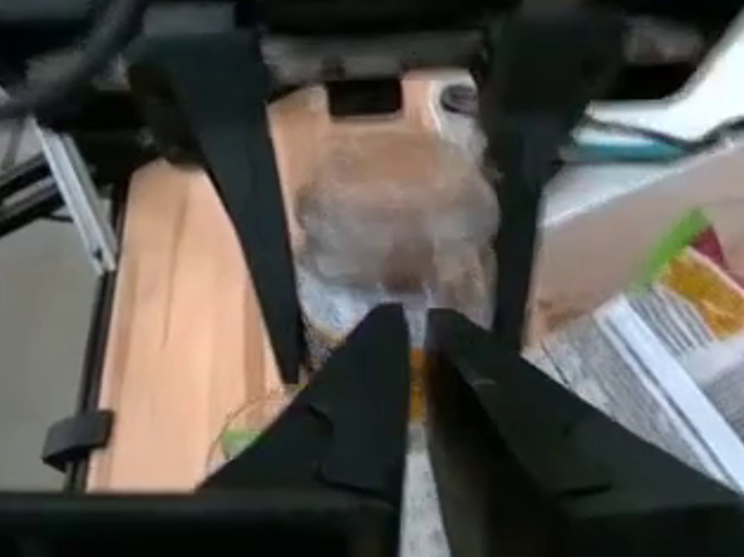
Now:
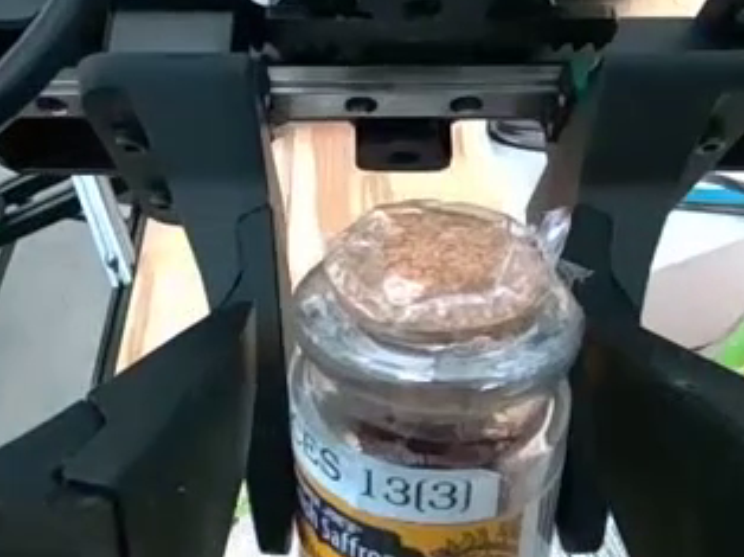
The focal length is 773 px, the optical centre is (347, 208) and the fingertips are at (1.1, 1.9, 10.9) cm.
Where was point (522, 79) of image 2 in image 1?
[454, 40]
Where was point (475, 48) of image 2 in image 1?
[416, 19]
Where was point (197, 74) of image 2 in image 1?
[212, 48]
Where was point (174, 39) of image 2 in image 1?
[192, 24]
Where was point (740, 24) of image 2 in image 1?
out of view
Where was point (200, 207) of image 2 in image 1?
[220, 146]
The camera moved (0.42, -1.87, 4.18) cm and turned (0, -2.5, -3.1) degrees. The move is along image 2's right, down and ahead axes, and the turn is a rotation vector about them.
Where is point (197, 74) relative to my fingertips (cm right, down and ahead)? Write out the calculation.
Match in image 1: (212, 48)
Lens distortion: small
Without the rotation = (212, 48) rotated by (0, 2.5, 3.1) degrees = (255, 43)
Parallax in x = 255 - 197 = 58 px
Pixels from centre = 255 - 347 = -92 px
Depth = (focal length · move right - pixels from centre · move ahead) / parallax = (773 · 0.42 - (-92) · 4.18) / 58 = (324.66 - (-384.56)) / 58 = 709.22 / 58 = 12.2 cm
Right of the camera = (x - centre x) · depth / focal length = (197 - 347) · 12.2 / 773 = -2.4 cm
Down from the camera = (y - centre y) · depth / focal length = (74 - 208) · 12.2 / 773 = -2.1 cm
From the fingertips = (right, down, depth) - fingertips = (-2.4, -2.1, 12.2) - (1.1, 1.9, 10.9) = (-3.5, -4.0, 1.3) cm
Between the fingers? no
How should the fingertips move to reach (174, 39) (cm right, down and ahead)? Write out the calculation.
Match in image 1: (192, 24)
Lens distortion: small
Without the rotation = (192, 24) rotated by (0, 2.5, 3.1) degrees = (237, 18)
Parallax in x = 237 - 174 = 63 px
Pixels from centre = 237 - 347 = -110 px
Depth = (focal length · move right - pixels from centre · move ahead) / parallax = (773 · 0.42 - (-110) · 4.18) / 63 = (324.66 - (-459.8)) / 63 = 784.46 / 63 = 12.5 cm
Right of the camera = (x - centre x) · depth / focal length = (174 - 347) · 12.5 / 773 = -2.8 cm
Down from the camera = (y - centre y) · depth / focal length = (39 - 208) · 12.5 / 773 = -2.7 cm
From the fingertips = (right, down, depth) - fingertips = (-2.8, -2.7, 12.5) - (1.1, 1.9, 10.9) = (-3.9, -4.6, 1.6) cm
Between the fingers? no
